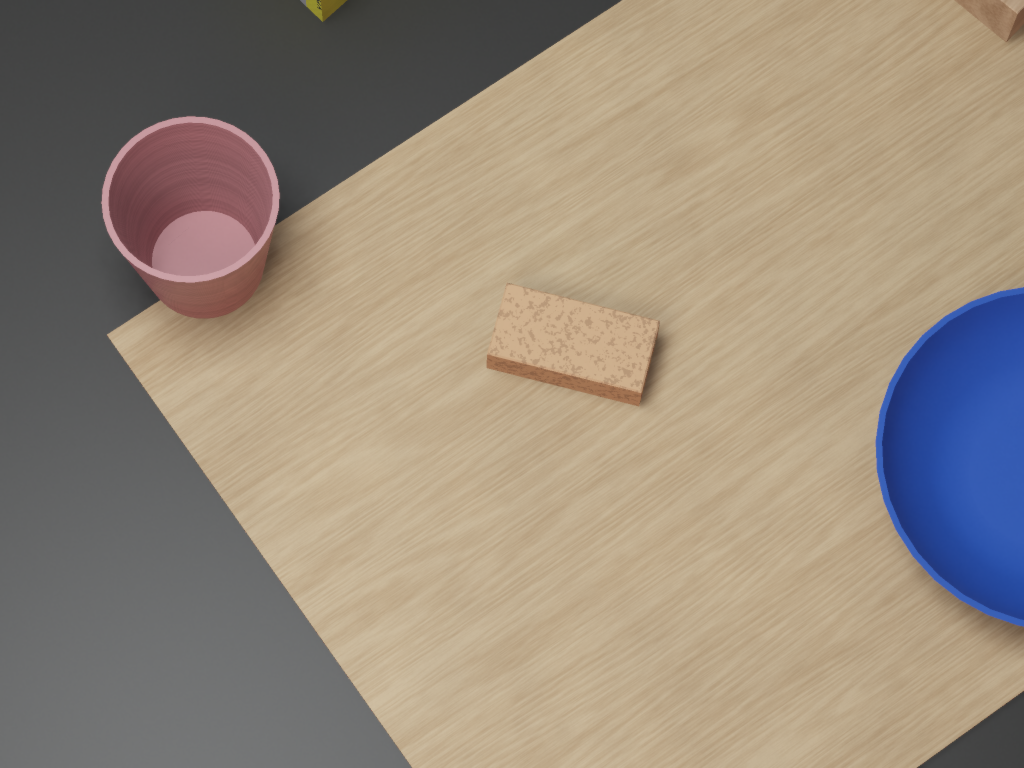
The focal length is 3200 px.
Looking through the camera, the cup at (193,213) is about 153 cm away.
The camera sees the box at (572,344) at a depth of 149 cm.
The estimated distance from the box at (572,344) to the surface at (262,225) is 15 cm.
From the surface at (712,461) to the surface at (432,510) it is 13 cm.
The z-distance from the camera to the surface at (432,510) is 149 cm.
The scene depth at the surface at (619,536) is 149 cm.
The surface at (464,166) is at a depth of 154 cm.
From the lens, the surface at (262,225) is about 149 cm away.
